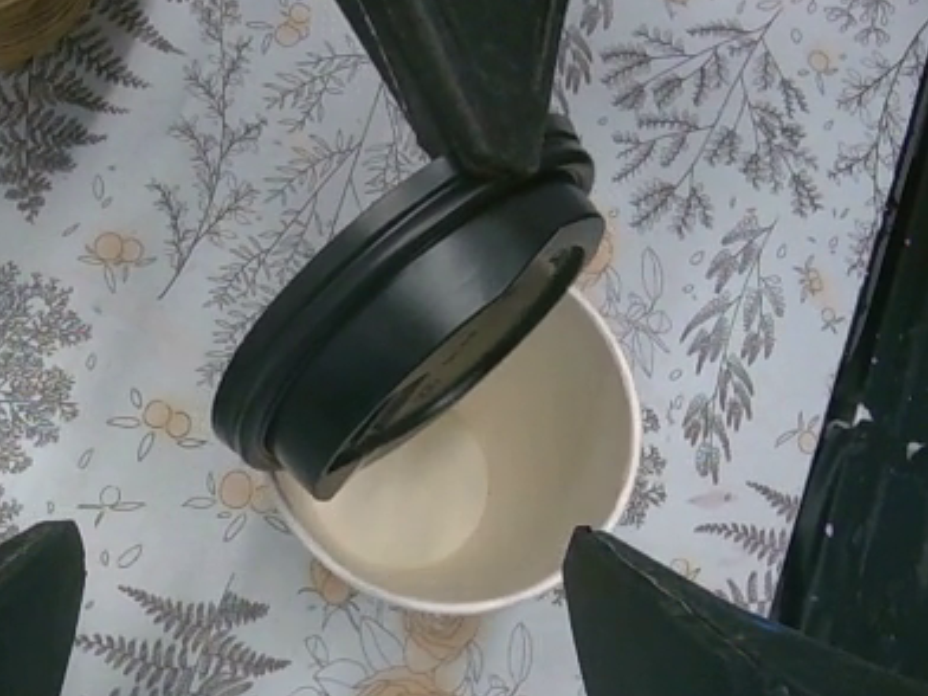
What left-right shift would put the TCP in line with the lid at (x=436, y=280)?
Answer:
right 18 millimetres
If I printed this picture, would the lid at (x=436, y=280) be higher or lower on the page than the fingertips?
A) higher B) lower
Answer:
A
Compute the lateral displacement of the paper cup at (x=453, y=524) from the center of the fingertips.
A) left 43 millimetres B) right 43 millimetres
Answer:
B
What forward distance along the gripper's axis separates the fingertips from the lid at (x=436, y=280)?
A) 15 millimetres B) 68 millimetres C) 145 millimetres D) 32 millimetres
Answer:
D
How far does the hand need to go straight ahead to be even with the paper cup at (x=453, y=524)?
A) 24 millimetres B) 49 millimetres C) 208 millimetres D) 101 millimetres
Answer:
D
